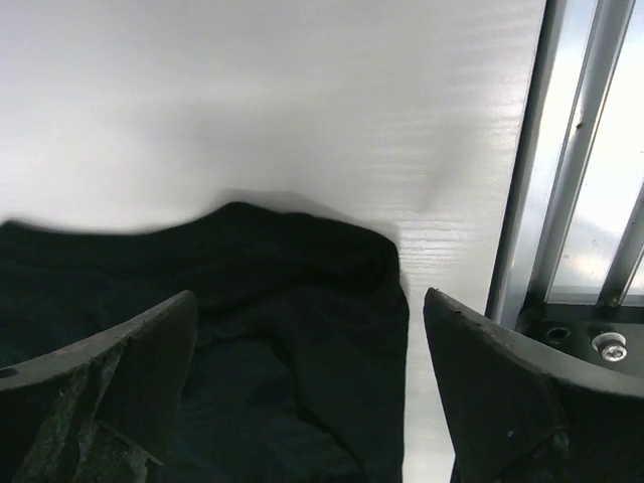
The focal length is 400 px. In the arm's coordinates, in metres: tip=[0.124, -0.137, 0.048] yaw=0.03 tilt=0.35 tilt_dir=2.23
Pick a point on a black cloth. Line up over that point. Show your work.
Black cloth: at (294, 396)
Where the gripper would land: (330, 244)
Offset right in the image ~ -0.017 m
Offset up in the image ~ -0.110 m
Image right, in the arm's axes = (cos(yaw), sin(yaw)) = (cos(0.03), sin(0.03)) = (1.000, 0.030)
Image up, in the arm's axes = (-sin(yaw), cos(yaw)) = (-0.030, 1.000)
Move = offset right * image right + offset up * image up = -0.017 * (1.000, 0.030) + (-0.110) * (-0.030, 1.000) = (-0.014, -0.111) m
Goal = tip + move = (0.124, -0.137) + (-0.014, -0.111) = (0.110, -0.248) m
Distance to move = sqrt((-0.014)**2 + (-0.111)**2) = 0.112 m
Already lined up (within 0.02 m)? 0.112 >= 0.02, so no
